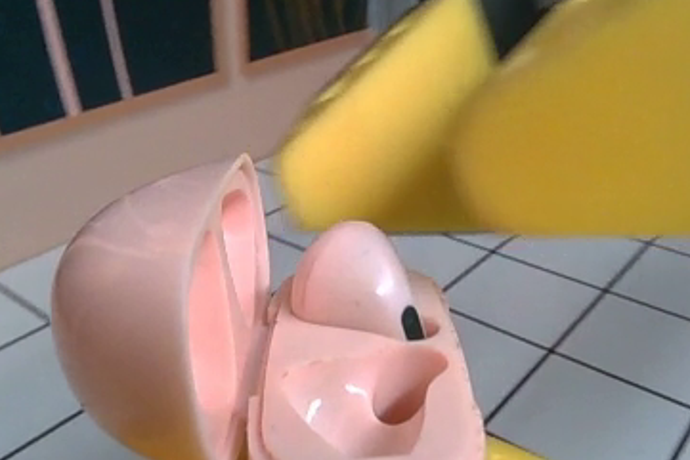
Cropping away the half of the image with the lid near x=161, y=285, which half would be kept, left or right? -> right
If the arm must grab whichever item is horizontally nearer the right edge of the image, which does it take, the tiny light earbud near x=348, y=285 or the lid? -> the tiny light earbud
